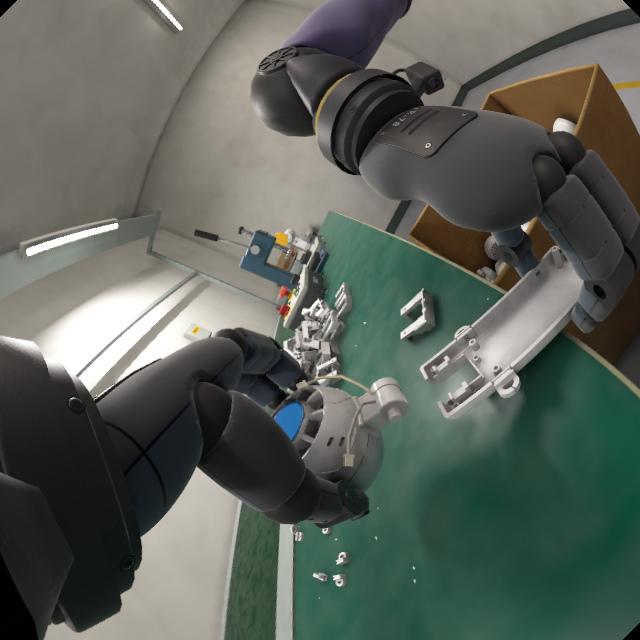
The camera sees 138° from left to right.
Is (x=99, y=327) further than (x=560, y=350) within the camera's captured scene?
Yes

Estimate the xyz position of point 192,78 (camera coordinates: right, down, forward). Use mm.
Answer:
(-1316, -2493, 1696)

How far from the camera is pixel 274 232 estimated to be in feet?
8.181

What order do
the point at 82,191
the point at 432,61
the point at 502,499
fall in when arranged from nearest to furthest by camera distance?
1. the point at 502,499
2. the point at 82,191
3. the point at 432,61

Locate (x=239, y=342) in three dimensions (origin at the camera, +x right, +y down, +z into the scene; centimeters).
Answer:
(-3.5, 1.0, 11.3)

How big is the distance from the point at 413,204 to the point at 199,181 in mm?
2136

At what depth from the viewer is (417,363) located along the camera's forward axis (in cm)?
20.7

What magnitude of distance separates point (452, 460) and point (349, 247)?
0.558 metres

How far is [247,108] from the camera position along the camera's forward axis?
6.328 feet

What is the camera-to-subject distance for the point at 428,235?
635 millimetres

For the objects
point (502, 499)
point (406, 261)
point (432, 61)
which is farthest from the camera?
point (432, 61)

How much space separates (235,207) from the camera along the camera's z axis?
2364 mm

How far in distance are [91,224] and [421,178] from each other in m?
1.425

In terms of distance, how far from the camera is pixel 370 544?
146 millimetres

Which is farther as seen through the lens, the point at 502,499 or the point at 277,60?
the point at 277,60

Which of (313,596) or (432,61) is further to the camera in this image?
(432,61)

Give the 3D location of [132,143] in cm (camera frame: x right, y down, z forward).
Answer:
(-172.0, -161.9, 161.7)

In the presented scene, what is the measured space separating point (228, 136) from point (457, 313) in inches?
108.68

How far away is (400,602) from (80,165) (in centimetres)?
252.8

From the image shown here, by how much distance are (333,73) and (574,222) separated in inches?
5.05

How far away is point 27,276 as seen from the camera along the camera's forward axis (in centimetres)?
57.3

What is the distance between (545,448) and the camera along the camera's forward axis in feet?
0.258

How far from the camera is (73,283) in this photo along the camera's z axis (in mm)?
1033
